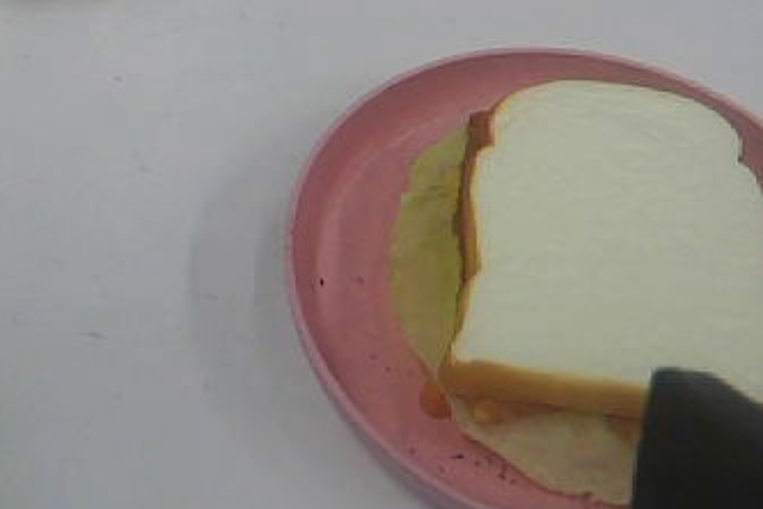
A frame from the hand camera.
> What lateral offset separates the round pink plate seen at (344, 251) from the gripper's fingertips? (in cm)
Right by 1.9 centimeters.
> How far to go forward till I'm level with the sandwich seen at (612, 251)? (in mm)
~239 millimeters.
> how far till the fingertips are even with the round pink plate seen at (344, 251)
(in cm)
~28.9 centimeters.
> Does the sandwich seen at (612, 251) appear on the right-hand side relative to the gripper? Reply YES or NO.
YES.
